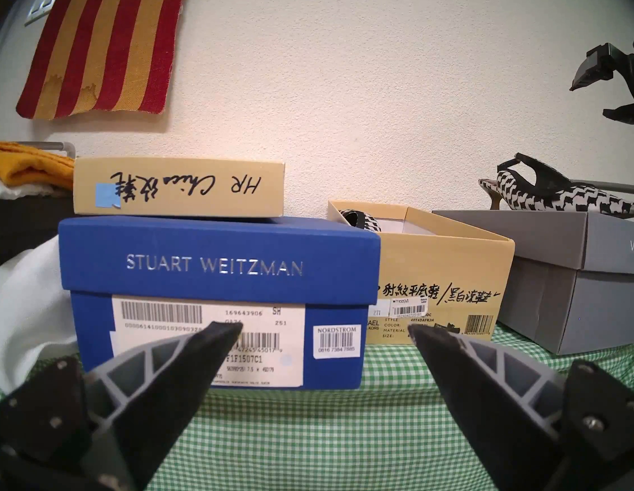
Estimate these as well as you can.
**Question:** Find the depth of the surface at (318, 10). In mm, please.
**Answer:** Roughly 419 mm.

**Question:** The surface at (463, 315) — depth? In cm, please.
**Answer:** 20.6 cm.

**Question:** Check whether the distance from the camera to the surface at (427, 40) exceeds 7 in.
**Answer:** Yes

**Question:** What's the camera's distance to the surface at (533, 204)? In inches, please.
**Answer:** 10.2 in, roughly.

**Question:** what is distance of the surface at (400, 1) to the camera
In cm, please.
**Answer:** Approximately 41.8 cm.

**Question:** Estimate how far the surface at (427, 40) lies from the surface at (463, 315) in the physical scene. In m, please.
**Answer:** Estimated: 0.480 m.

